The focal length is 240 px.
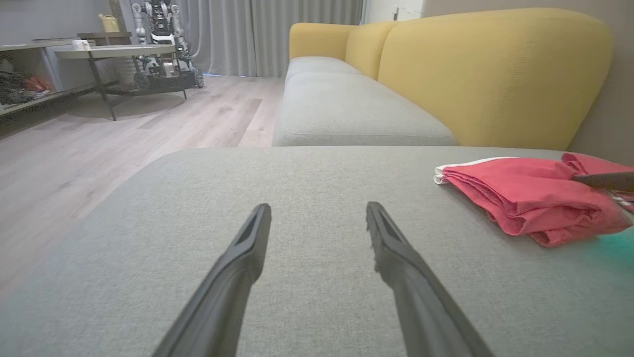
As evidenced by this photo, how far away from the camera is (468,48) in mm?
747

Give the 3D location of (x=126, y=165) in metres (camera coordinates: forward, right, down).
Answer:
(1.171, -0.928, -0.032)

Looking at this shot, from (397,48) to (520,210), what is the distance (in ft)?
4.12

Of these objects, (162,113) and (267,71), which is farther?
(267,71)

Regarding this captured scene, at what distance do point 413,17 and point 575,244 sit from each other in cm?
197.3

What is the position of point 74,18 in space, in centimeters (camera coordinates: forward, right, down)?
(208.6, -222.6, -141.7)

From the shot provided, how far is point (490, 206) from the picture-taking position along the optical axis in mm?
286

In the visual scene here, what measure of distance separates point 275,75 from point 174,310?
3648 mm

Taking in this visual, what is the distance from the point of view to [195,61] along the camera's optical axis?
130.69 inches

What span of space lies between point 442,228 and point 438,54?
33.85 inches

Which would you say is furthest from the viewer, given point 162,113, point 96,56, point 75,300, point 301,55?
point 301,55

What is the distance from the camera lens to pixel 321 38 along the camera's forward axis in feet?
8.24

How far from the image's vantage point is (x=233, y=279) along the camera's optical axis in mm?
66

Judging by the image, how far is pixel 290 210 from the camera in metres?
0.31

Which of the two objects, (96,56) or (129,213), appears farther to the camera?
(96,56)

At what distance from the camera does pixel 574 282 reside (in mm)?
232

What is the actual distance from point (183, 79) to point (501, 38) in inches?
103.61

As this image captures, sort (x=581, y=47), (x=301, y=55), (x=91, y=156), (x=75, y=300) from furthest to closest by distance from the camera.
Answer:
(x=301, y=55), (x=91, y=156), (x=581, y=47), (x=75, y=300)

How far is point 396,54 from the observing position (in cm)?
130.2

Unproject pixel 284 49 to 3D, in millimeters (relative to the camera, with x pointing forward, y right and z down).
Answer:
(3350, -433, -1691)

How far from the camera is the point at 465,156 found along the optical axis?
465 millimetres

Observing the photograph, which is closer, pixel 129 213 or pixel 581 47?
pixel 129 213

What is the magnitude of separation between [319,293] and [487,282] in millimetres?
165
